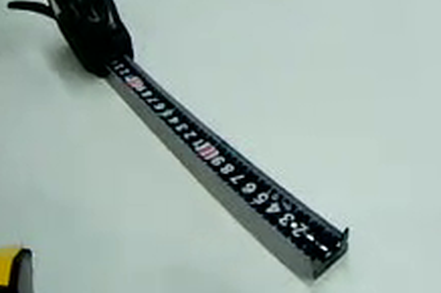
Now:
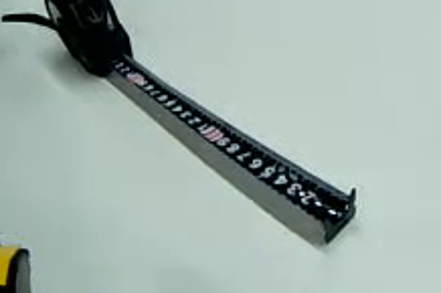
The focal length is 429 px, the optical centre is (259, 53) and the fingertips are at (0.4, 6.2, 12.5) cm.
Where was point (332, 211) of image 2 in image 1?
[323, 247]
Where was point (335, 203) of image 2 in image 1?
[327, 239]
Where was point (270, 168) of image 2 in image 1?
[263, 194]
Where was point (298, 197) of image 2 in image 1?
[289, 228]
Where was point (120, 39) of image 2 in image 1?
[121, 39]
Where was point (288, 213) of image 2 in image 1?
[278, 244]
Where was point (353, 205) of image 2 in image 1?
[345, 242]
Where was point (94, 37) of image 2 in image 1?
[93, 37]
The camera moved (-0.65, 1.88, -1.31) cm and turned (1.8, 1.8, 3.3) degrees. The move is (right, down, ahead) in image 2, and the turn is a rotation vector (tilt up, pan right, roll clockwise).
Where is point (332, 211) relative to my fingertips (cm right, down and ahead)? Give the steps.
In image 1: (323, 247)
Lens distortion: too large to triangulate
Depth by eye ≈ 20.1 cm
Right of the camera ≈ 3.6 cm
Down from the camera ≈ 7.9 cm
Offset = (right, down, depth) - fingertips = (3.6, 7.9, 20.1) - (0.4, 6.2, 12.5) = (3.2, 1.7, 7.6) cm
Between the fingers? no
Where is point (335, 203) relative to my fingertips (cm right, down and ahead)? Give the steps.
In image 1: (327, 239)
Lens distortion: too large to triangulate
Depth by eye ≈ 20.4 cm
Right of the camera ≈ 3.8 cm
Down from the camera ≈ 7.6 cm
Offset = (right, down, depth) - fingertips = (3.8, 7.6, 20.4) - (0.4, 6.2, 12.5) = (3.4, 1.4, 7.9) cm
Between the fingers? no
